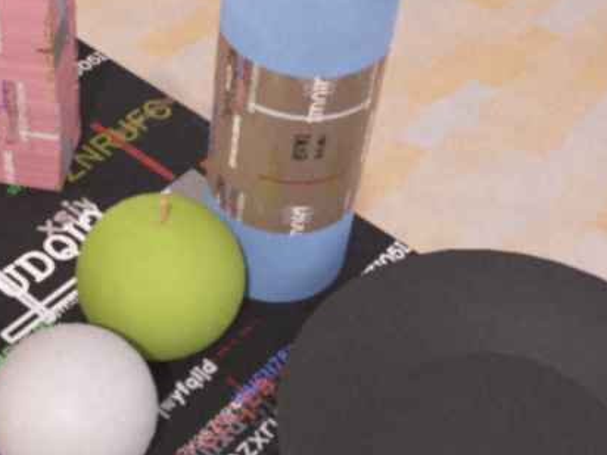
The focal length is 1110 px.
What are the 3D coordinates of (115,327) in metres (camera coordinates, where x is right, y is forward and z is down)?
(-0.066, 0.388, 0.035)

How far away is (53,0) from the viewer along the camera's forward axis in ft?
1.340

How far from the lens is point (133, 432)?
0.352m

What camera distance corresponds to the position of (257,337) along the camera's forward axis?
434 millimetres

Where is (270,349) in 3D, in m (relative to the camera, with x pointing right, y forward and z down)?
(-0.013, 0.430, 0.047)

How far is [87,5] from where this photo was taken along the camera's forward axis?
1.648m

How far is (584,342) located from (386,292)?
0.078 meters

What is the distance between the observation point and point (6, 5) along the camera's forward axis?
406 mm

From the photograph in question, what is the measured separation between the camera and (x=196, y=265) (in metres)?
0.385

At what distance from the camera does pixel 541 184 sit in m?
1.489

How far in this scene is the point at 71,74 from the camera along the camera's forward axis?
0.460m

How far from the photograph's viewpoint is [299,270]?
0.435 metres

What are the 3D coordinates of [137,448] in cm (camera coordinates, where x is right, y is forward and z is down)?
(-5.3, 35.6, 7.2)
